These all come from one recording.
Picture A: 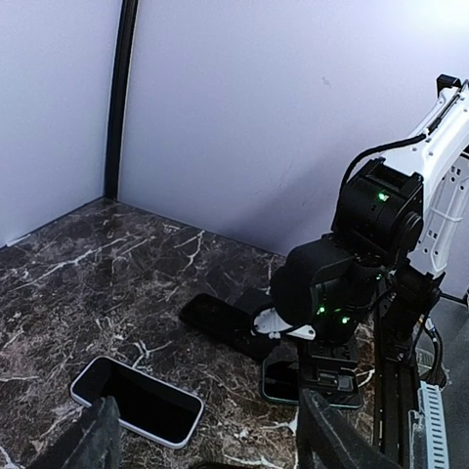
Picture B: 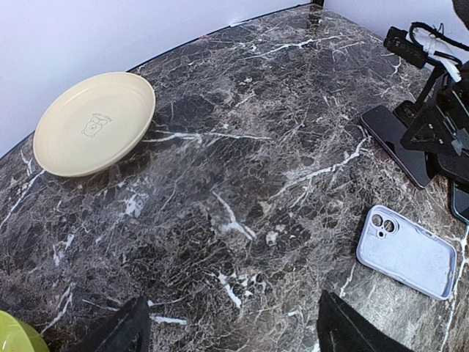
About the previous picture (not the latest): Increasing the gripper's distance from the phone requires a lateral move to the right.
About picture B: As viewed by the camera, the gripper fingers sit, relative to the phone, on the left.
